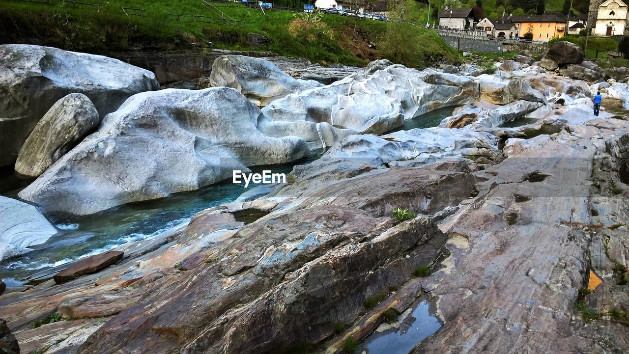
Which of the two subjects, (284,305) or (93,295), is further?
(93,295)

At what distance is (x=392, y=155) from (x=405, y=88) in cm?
1478

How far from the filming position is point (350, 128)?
24.4 m

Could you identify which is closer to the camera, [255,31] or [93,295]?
[93,295]

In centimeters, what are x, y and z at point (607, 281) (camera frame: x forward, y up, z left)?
(704, -179, -502)

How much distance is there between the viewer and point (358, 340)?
18.6ft

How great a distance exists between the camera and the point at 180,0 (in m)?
45.5

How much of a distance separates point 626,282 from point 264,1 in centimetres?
6469

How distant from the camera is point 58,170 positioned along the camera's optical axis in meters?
14.0

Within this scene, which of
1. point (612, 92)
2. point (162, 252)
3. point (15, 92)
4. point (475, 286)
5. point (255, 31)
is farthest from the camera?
point (255, 31)

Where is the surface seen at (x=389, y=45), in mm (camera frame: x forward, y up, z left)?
(51625, 16538, -9473)

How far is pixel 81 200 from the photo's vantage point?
13883 mm

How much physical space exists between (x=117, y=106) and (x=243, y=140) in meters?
6.03

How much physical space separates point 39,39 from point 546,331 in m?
32.2

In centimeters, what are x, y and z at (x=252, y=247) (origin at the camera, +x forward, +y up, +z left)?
(679, -117, 102)

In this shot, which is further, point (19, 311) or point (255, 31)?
point (255, 31)

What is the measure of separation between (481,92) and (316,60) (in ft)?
61.1

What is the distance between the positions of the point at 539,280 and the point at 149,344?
20.0ft

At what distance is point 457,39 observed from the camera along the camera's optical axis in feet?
256

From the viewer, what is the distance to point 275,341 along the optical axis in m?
5.27

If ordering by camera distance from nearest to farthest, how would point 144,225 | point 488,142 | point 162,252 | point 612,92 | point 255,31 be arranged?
point 162,252 < point 144,225 < point 488,142 < point 612,92 < point 255,31

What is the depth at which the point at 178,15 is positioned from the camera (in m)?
38.9

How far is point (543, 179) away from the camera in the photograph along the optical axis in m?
12.8
